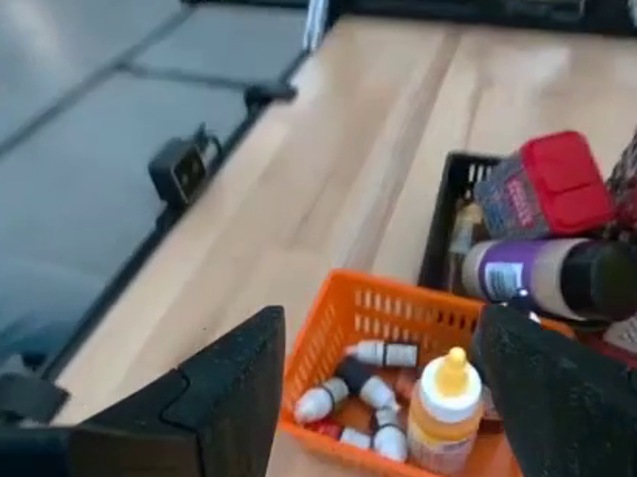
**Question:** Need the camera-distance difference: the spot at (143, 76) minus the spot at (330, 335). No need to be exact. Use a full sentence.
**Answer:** Compared with the spot at (330, 335), the spot at (143, 76) is farther from the lens by 83 inches.

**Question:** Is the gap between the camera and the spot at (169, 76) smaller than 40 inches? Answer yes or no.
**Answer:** No.

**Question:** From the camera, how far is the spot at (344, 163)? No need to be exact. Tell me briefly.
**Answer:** The spot at (344, 163) is at a depth of 20 inches.

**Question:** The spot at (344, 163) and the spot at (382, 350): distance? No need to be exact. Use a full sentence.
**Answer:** As the crow flies, the spot at (344, 163) to the spot at (382, 350) is 9 inches.

